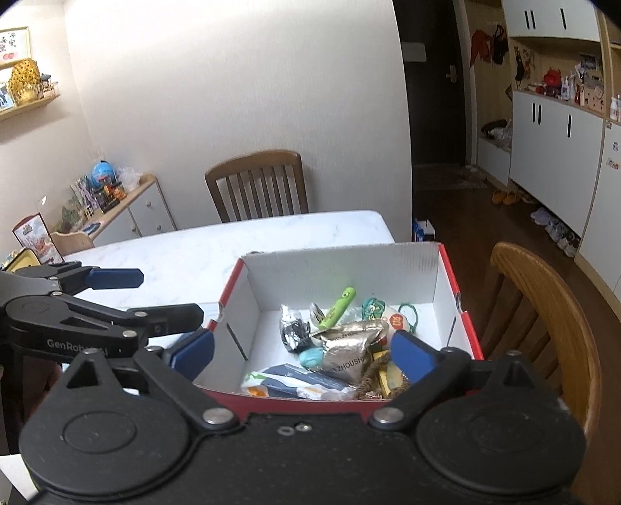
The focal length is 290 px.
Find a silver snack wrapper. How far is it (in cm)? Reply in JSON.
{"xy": [346, 344], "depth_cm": 31.5}
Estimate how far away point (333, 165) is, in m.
1.313
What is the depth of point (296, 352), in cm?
38.6
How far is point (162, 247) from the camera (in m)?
0.726
